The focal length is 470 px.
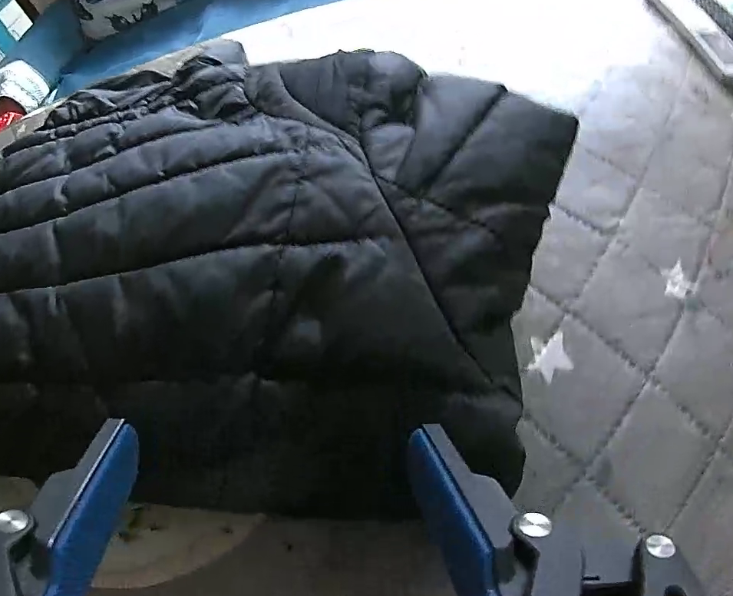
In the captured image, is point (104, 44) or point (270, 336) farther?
point (104, 44)

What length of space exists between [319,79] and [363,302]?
3.96 inches

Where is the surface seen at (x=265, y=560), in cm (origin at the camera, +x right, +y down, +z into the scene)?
(-3.5, 10.2, 16.0)

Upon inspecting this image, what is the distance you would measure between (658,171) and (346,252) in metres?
0.19

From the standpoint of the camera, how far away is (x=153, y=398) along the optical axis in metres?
0.15

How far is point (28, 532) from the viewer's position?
57mm

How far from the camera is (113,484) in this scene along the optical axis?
8.5cm

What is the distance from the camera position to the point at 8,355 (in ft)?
0.50

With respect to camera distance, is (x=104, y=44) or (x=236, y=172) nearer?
(x=236, y=172)

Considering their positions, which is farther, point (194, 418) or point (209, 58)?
point (209, 58)

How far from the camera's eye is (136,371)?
5.90 inches

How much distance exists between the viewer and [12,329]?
15.5 cm

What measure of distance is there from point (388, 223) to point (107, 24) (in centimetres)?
150.1

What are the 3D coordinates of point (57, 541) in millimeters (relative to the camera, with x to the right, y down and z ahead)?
(-50, 42, 59)

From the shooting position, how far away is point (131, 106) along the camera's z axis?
0.733ft

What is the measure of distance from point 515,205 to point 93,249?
15.7cm

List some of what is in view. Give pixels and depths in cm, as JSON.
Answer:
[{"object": "sleeve", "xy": [483, 170], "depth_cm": 14.9}]

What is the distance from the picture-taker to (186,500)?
15.2 centimetres
